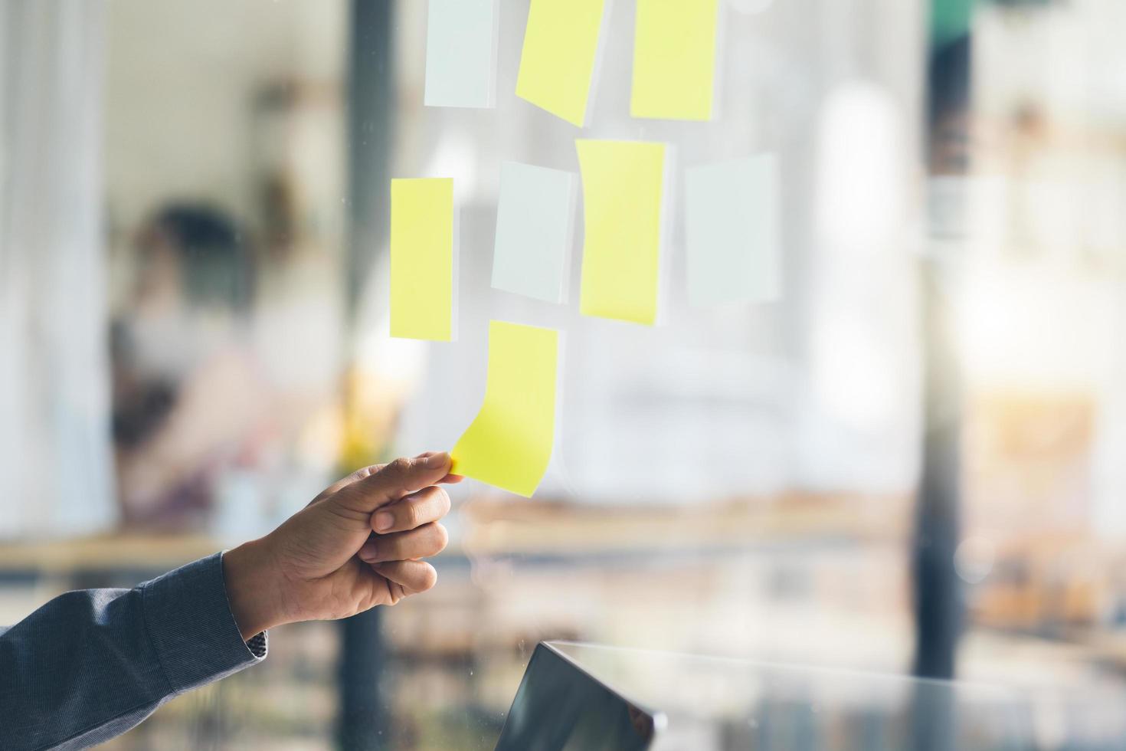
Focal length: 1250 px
What's the range from the camera to the suit jacket cuff at (x=196, y=626)? -> I'd say 89.2 centimetres.
What would you say the width of the white sticky note at (x=733, y=231) is? -> I'd estimate 6.6 centimetres.
What's the grasp width for the suit jacket cuff at (x=196, y=626)? -> Maybe 8.3 centimetres.
Could you estimate how far the white sticky note at (x=733, y=231) is from the camera? -> That's 89.6 centimetres.
